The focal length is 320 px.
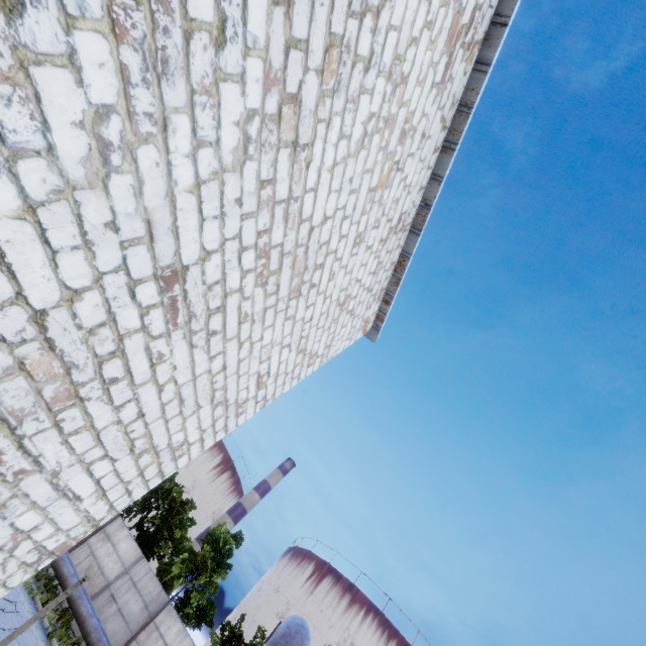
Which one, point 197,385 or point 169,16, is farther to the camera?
point 197,385

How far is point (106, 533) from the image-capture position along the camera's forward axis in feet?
61.6

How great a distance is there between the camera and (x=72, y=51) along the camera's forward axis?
197 cm

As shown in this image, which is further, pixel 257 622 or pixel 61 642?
pixel 257 622

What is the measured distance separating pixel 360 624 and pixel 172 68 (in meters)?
88.9

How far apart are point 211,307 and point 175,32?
2.62 metres

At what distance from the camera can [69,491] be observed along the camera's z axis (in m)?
4.06

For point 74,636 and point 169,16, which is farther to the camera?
point 74,636

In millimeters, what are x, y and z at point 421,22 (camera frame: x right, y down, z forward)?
(1228, -3748, 4031)

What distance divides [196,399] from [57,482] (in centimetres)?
182

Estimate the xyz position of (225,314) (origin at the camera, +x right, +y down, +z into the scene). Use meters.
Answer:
(-1.32, -0.12, 4.38)

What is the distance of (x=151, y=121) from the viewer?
2.48 m

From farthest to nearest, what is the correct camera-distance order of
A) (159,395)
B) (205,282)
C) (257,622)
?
(257,622), (159,395), (205,282)

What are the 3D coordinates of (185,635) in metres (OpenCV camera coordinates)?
(-6.90, 15.64, 16.17)

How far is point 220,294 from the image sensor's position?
161 inches

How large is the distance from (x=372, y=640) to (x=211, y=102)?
88622 millimetres

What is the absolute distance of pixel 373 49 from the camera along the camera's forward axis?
371 cm

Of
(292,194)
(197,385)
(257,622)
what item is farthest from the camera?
(257,622)

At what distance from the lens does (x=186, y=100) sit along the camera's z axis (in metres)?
2.58

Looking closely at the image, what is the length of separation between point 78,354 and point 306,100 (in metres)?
3.46

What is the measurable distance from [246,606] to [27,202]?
100720mm

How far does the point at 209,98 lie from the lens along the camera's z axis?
270 centimetres

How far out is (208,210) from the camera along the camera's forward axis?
3.29 m
